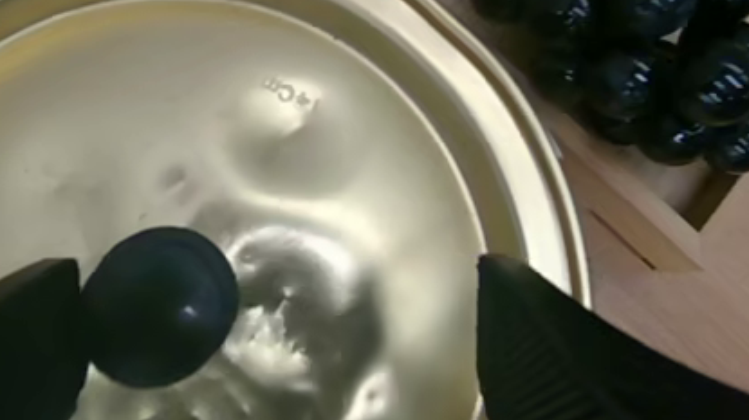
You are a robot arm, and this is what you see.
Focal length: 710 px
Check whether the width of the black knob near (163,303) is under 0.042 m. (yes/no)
Yes
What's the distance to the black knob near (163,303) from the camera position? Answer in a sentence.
The z-distance from the camera to the black knob near (163,303) is 0.123 m.
